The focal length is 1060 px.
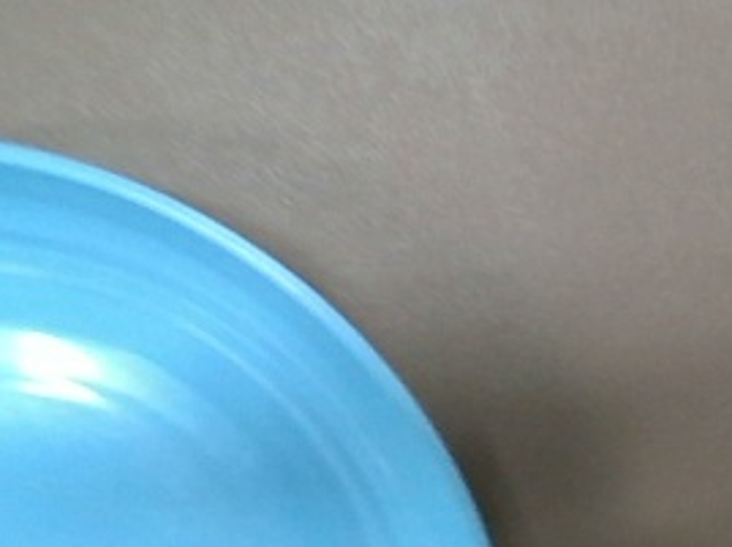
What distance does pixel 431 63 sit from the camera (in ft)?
0.656

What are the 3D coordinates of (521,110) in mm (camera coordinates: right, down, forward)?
(29, -30, 199)

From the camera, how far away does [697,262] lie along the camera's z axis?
0.650 feet

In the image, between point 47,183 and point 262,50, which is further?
point 262,50

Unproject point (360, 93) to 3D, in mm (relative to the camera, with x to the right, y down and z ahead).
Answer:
(0, -32, 200)

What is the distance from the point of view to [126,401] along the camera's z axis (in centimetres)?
19.4

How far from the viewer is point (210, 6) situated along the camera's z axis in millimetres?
201

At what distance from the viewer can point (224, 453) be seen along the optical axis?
0.193 metres

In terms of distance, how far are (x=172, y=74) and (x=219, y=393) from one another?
58 millimetres

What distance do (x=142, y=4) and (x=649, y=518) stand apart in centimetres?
13.3

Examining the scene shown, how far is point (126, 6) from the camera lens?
0.202 metres

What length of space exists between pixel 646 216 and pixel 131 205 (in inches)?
3.64

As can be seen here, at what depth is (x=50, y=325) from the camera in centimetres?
19.4

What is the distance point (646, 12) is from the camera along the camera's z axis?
199 millimetres

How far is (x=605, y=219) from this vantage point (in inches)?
7.83

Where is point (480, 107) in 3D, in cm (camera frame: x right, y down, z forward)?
(2.1, -3.0, 20.0)

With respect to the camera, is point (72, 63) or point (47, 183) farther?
point (72, 63)

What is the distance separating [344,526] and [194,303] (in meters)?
0.048

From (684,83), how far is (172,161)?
0.095 metres

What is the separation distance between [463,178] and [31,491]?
3.84 inches
